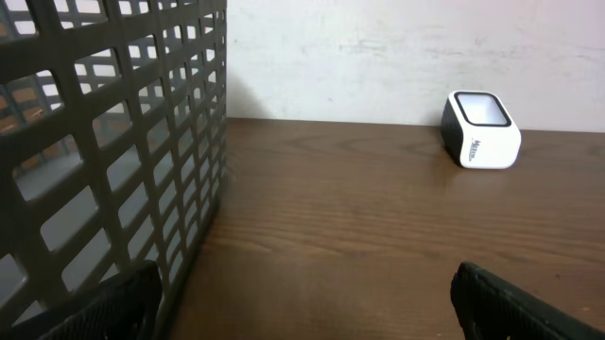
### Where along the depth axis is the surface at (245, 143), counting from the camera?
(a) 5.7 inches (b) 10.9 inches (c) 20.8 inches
(c)

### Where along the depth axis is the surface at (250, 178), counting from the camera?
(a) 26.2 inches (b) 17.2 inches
(b)

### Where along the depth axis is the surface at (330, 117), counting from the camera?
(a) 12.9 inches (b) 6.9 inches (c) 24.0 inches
(c)

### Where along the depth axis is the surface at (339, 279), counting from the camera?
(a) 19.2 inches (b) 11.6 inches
(b)

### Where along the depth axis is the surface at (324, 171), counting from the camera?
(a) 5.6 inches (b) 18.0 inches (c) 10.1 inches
(b)

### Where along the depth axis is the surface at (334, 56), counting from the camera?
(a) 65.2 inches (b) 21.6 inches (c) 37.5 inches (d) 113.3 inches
(b)

